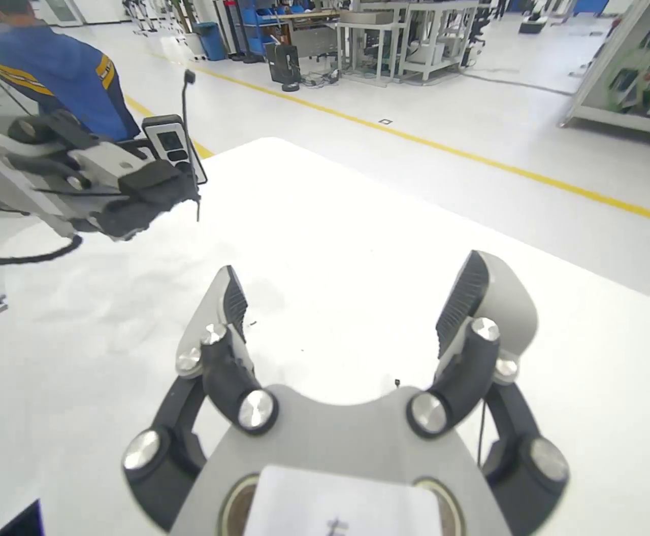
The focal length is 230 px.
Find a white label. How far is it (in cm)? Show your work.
Pixel: (294, 501)
Opposite edges: (253, 500), (436, 500)
Size in pixels = 436 - 253 = 183 px
True size ~ 3.5 cm
Depth = focal length * true size / size in pixels = 230 * 3.5 / 183 = 4.4 cm
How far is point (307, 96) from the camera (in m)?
3.024
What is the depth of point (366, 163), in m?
1.897
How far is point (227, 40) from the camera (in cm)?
402.8
